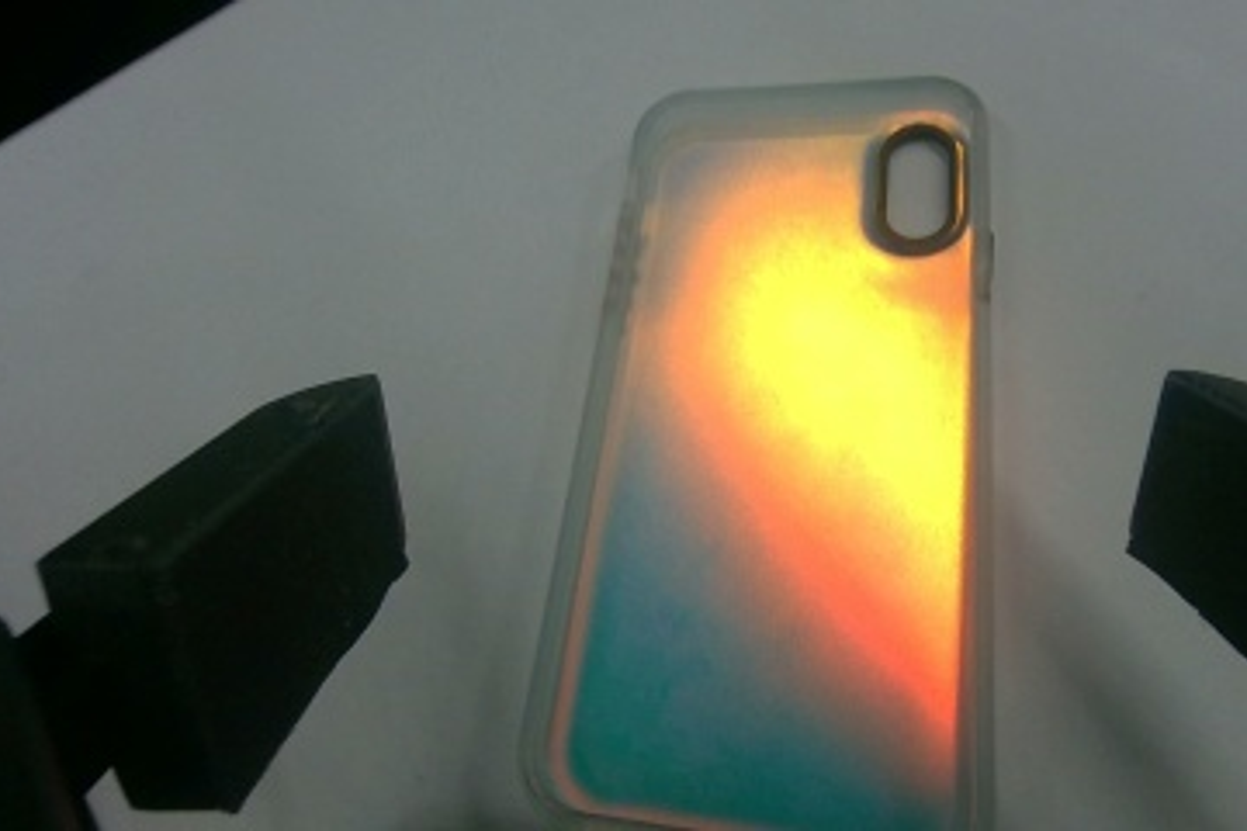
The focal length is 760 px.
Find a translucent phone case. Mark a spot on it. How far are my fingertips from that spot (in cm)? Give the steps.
Where the fingertips would meet: at (771, 458), depth ≈ 11.2 cm
Translucent phone case: at (794, 469), depth ≈ 14.0 cm
Forward = object depth − fingertip depth = 14.0 − 11.2 = 2.8 cm
Right of the fingertips ≈ 0.7 cm
Down from the fingertips ≈ 0.4 cm
Total distance = √(forward² + right² + down²) = √(2.8² + 0.7² + 0.4²) = 2.9 cm
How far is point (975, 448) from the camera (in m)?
0.14
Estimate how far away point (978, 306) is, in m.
0.14
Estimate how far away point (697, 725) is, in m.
0.13
